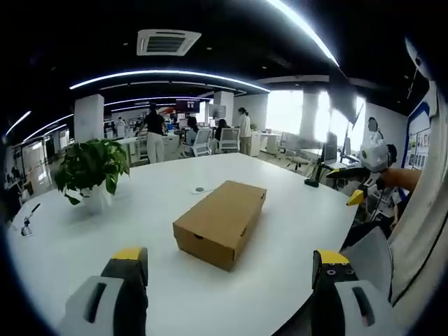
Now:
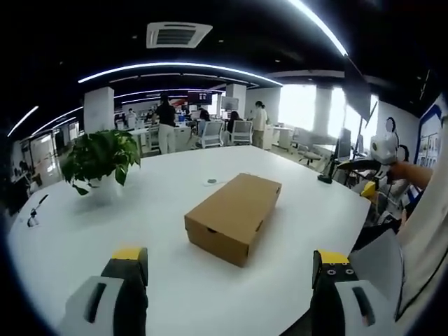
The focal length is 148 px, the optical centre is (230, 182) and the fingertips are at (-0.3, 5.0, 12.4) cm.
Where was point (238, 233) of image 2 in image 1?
[224, 238]
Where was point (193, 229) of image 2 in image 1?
[181, 236]
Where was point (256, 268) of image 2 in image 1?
[243, 271]
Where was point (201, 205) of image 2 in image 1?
[188, 212]
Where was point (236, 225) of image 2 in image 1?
[221, 230]
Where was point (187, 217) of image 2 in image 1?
[175, 224]
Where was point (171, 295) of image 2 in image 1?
[162, 299]
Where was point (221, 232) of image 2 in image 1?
[207, 238]
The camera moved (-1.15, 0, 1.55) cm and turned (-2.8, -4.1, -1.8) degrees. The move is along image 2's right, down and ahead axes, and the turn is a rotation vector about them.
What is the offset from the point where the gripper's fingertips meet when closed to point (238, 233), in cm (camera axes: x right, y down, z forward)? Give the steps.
Same point in image 1: (224, 238)
Lens distortion: small
Without the rotation = (224, 238) rotated by (2.8, 4.1, 1.8) degrees = (233, 230)
Disparity in x = 233 - 238 = -5 px, too small to triangulate
Depth by eye: about 27.5 cm
Right of the camera: about 1.5 cm
Down from the camera: about 9.9 cm
From the fingertips = (right, down, depth) - fingertips = (1.5, 9.9, 27.5) - (-0.3, 5.0, 12.4) = (1.8, 4.9, 15.1) cm
Would the fingertips close on that exact spot? no
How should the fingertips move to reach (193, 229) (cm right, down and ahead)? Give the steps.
Same point in image 1: (181, 236)
Lens distortion: small
Without the rotation = (181, 236) rotated by (2.8, 4.1, 1.8) degrees = (192, 226)
Disparity in y = 226 - 229 = -3 px, too small to triangulate
Depth by eye: about 31.4 cm
Right of the camera: about -8.4 cm
Down from the camera: about 10.6 cm
From the fingertips = (right, down, depth) - fingertips = (-8.4, 10.6, 31.4) - (-0.3, 5.0, 12.4) = (-8.1, 5.6, 19.0) cm
Would the fingertips close on that exact spot? no
